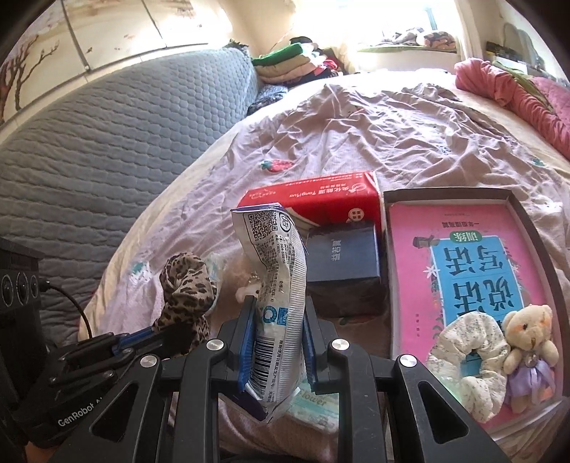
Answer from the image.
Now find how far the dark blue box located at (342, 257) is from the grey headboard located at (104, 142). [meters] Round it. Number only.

0.75

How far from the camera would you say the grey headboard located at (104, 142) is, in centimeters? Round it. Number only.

49

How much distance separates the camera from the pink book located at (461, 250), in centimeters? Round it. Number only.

20

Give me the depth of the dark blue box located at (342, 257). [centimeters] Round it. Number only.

20

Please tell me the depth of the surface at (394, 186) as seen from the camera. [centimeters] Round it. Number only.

33

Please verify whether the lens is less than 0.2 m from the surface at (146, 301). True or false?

false

